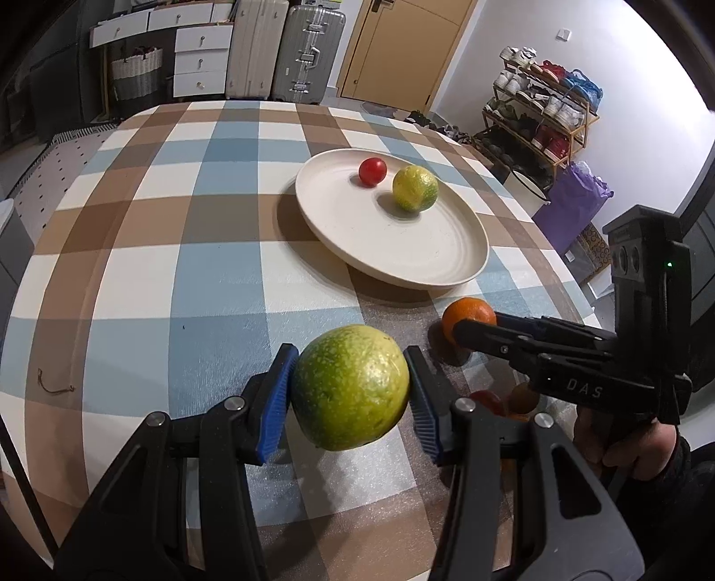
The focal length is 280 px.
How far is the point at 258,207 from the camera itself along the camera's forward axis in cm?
23.0

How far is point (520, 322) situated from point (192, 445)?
0.215 meters

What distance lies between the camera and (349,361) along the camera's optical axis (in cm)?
9.2

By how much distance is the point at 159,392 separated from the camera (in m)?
0.119

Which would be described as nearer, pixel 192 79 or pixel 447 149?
pixel 447 149

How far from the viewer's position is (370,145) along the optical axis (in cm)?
38.0

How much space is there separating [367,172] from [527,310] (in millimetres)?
229

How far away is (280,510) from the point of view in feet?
0.333

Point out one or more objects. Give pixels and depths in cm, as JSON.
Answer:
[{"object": "green-yellow citrus", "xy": [414, 189], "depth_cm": 24.6}, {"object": "shoe rack", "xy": [541, 116], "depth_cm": 105.6}, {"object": "large green-yellow fruit", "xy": [351, 387], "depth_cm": 8.7}, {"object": "small red tomato", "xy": [372, 171], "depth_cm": 27.5}, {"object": "cream plate", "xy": [447, 259], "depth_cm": 25.2}]

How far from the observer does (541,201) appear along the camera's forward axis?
1052mm

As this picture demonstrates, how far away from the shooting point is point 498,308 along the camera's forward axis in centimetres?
23.9

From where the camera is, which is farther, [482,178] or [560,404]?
[482,178]

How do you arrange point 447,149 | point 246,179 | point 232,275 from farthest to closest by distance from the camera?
point 447,149, point 246,179, point 232,275

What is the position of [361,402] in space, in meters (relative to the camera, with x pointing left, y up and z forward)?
(-0.004, -0.041, 0.085)

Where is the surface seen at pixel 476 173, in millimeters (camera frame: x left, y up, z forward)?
(-237, 200, 452)

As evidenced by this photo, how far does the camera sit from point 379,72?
1.824 m

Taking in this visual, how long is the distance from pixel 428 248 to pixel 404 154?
218mm

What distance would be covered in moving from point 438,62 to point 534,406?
269.4cm
